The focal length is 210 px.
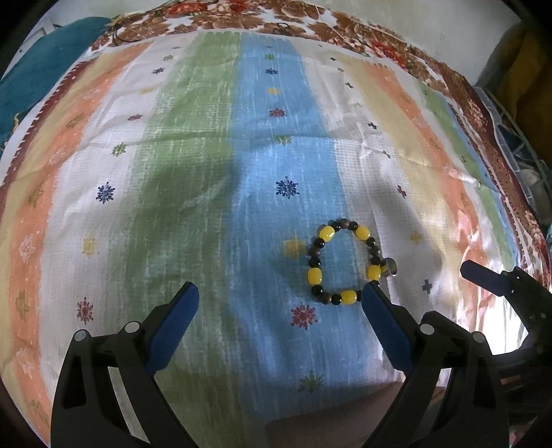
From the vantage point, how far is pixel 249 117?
0.741 feet

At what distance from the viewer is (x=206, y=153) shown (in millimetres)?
196

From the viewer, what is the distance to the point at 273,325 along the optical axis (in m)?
0.149

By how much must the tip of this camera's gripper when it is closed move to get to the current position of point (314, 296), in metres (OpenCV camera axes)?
(0.028, 0.021, 0.036)

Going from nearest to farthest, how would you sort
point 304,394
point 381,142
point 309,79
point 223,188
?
point 304,394 → point 223,188 → point 381,142 → point 309,79

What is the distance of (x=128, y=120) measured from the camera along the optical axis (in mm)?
191

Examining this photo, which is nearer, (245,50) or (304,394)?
(304,394)

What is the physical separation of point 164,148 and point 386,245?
0.822 feet

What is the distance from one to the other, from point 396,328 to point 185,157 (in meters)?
0.217

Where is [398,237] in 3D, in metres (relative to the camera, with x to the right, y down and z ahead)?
(0.126, 0.011, 0.200)

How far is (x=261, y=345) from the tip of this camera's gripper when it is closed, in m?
0.056

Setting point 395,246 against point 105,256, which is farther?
point 395,246

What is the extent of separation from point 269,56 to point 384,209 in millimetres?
337

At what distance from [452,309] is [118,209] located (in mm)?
380

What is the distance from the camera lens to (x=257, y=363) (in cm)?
13.4

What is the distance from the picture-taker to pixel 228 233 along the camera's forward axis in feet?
0.562

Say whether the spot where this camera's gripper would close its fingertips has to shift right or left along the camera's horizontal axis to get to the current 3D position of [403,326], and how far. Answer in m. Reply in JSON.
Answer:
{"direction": "right", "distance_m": 0.050}

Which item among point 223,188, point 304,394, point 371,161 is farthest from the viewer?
point 371,161

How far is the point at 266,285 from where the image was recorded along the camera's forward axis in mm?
161

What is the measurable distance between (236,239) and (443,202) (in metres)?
0.294

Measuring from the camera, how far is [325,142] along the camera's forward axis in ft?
0.740

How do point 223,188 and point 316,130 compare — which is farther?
point 316,130

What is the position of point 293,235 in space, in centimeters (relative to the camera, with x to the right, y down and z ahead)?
(1.2, 0.7, 18.3)

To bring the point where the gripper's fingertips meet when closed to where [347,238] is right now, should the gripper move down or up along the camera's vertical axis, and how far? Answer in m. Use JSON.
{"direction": "up", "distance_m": 0.025}

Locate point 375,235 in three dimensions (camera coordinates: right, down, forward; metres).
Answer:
(0.095, 0.008, 0.197)

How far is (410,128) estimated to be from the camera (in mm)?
296

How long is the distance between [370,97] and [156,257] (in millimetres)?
402
